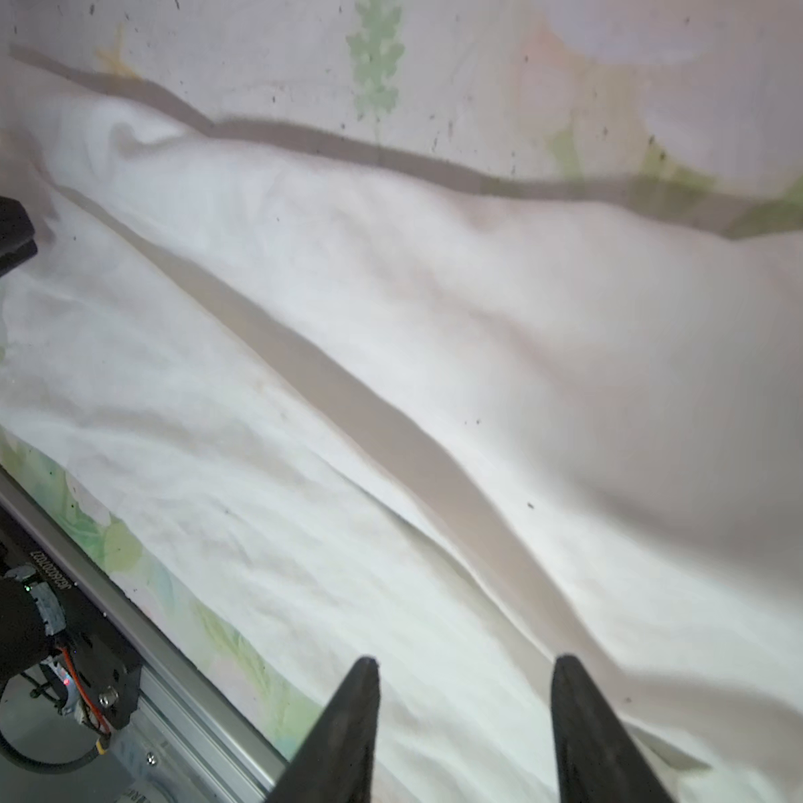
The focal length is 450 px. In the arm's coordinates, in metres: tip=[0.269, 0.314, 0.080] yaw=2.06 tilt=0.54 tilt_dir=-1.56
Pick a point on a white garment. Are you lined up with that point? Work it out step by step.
White garment: at (475, 436)
Where the gripper would land: (539, 560)
Offset right in the image ≈ -0.021 m
Offset up in the image ≈ 0.036 m
Image right, in the arm's axes = (cos(yaw), sin(yaw)) = (cos(2.06), sin(2.06)) = (-0.470, 0.883)
Image up, in the arm's axes = (-sin(yaw), cos(yaw)) = (-0.883, -0.470)
Move = offset right × image right + offset up × image up = -0.021 × (-0.470, 0.883) + 0.036 × (-0.883, -0.470) = (-0.022, -0.035) m
Target = tip + move = (0.269, 0.314) + (-0.022, -0.035) = (0.247, 0.279) m
Distance to move = √((-0.022)² + (-0.035)²) = 0.041 m
Lined up (within 0.02 m)? 0.041 ≥ 0.02, so no
